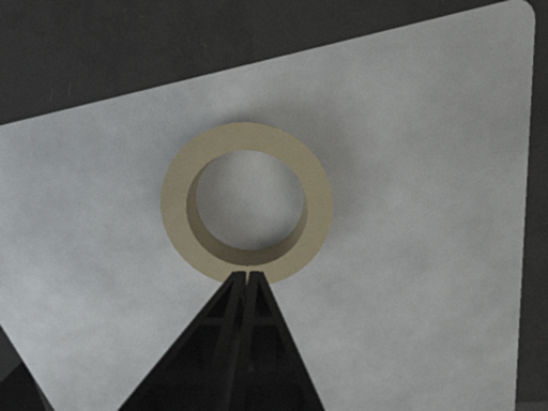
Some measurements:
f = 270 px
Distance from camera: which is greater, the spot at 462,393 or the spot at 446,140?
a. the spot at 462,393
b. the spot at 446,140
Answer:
a
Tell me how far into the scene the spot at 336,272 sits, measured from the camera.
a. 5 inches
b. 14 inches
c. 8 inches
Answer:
c
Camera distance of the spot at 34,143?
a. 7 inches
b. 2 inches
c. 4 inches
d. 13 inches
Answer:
a
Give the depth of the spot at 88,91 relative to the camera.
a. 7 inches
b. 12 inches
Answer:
a
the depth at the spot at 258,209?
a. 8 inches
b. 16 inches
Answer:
a
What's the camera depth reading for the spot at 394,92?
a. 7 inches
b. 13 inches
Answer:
a
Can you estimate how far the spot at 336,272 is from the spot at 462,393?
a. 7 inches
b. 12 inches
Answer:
a
